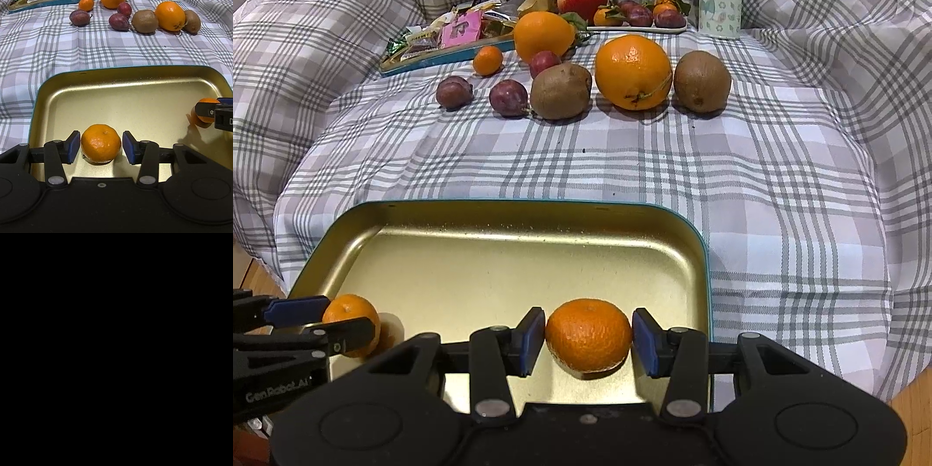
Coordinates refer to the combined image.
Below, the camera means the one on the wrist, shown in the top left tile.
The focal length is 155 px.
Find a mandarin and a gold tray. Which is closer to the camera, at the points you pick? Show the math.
Mandarin: at (101, 143), depth ≈ 15.1 cm
Gold tray: at (142, 91), depth ≈ 23.4 cm
Compare the depths: 15.1 < 23.4
Answer: mandarin
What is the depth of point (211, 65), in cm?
25.1
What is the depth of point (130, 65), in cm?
23.5
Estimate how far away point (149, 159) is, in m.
0.079
